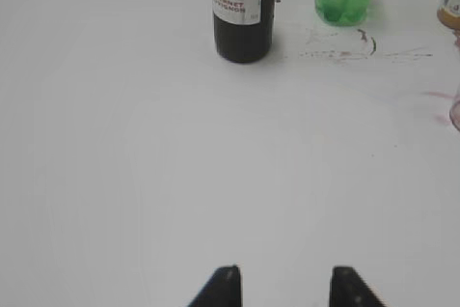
How far must I push the gripper forward so the fingertips line up with the wine bottle? Report lengths in centimeters.
36.8 centimeters

How much should the claw move across and up or down to aim at the wine bottle? Report lengths in centimeters.
3.4 centimeters to the left, then 6.6 centimeters up

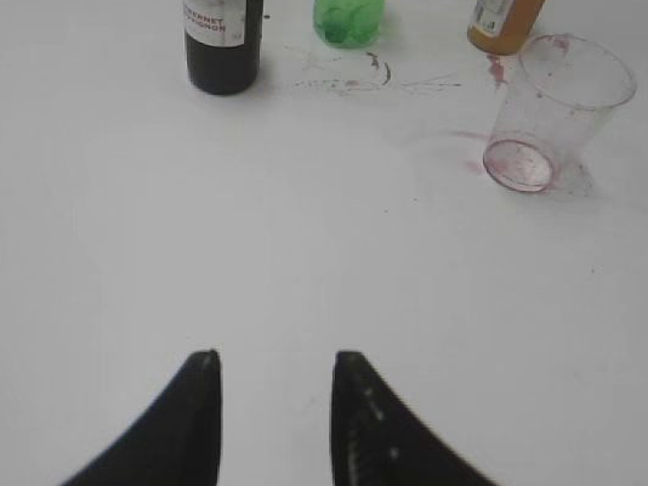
How far must I push the gripper forward so the fingertips line up with the cup near (x=553, y=112)? Report lengths in centimeters.
30.7 centimeters

How much should the claw move across and up or down to aim at the cup near (x=553, y=112)? Report lengths in centimeters.
18.9 centimeters to the right, then 1.1 centimeters up

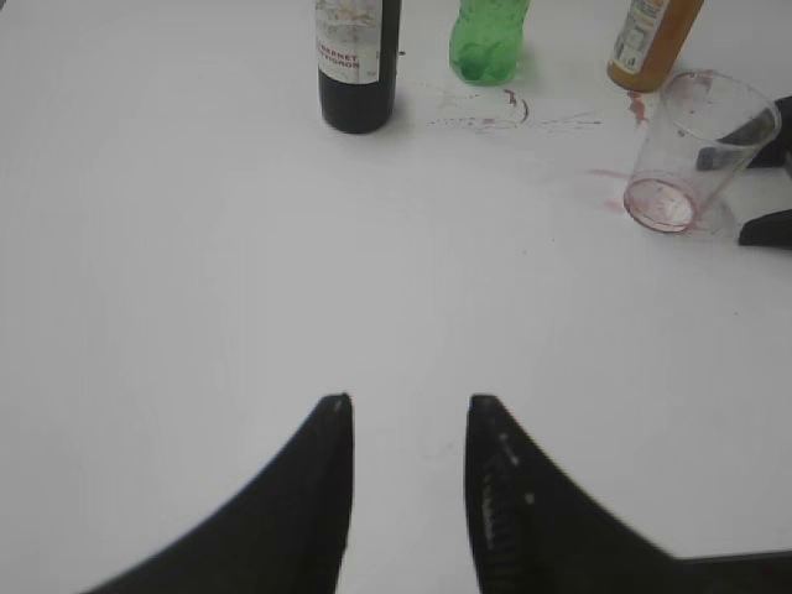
How far must I push the gripper forward so the fingertips line up with the wine bottle? Report lengths in centimeters.
36.7 centimeters

How much should the claw move across and up or down to aim at the wine bottle? Report lengths in centimeters.
3.4 centimeters to the left, then 6.7 centimeters up

